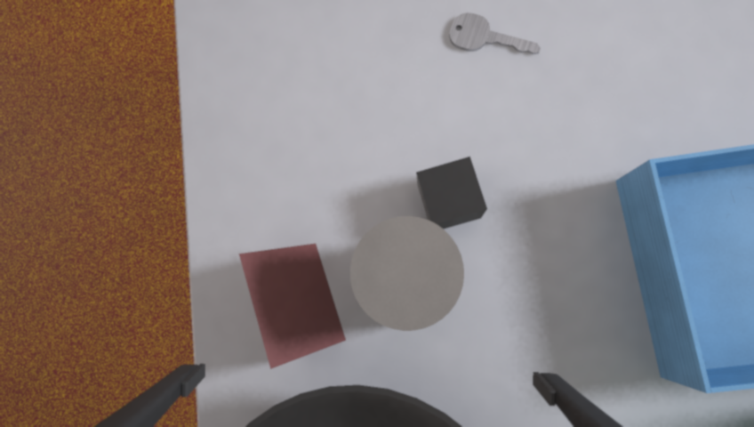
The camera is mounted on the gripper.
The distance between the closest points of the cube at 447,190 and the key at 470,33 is 2.9 in.
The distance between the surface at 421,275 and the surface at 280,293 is 3.4 in.
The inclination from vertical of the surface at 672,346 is 0°.
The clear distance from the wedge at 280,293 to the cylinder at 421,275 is 0.9 in.
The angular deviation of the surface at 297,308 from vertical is 35°.
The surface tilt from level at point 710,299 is 0°.
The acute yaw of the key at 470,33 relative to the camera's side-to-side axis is 20°.
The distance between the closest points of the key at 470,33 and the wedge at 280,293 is 5.7 in.
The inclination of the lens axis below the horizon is 78°.
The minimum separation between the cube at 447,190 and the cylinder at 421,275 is 0.2 in.
